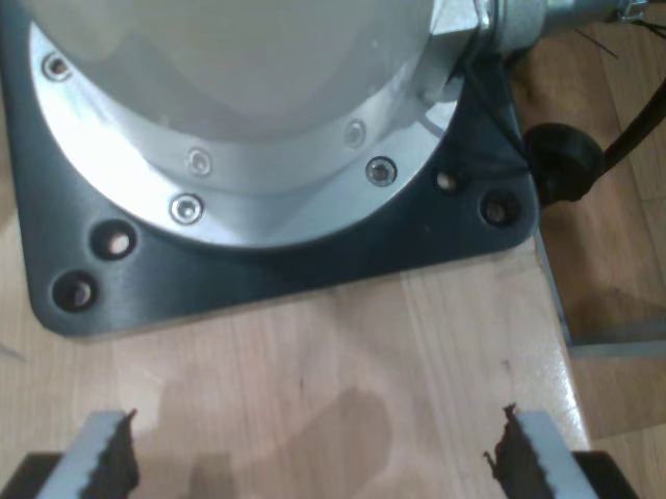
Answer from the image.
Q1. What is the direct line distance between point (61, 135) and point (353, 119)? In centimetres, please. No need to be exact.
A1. 8 cm

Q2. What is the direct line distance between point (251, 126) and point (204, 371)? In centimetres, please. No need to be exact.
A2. 8 cm

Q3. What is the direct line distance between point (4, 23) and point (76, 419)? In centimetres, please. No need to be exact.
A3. 12 cm

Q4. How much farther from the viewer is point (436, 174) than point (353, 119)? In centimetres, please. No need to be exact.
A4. 4 cm

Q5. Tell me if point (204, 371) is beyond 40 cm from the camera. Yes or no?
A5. no

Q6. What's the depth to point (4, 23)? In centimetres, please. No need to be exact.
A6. 19 cm

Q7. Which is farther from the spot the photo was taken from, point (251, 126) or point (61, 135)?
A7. point (61, 135)

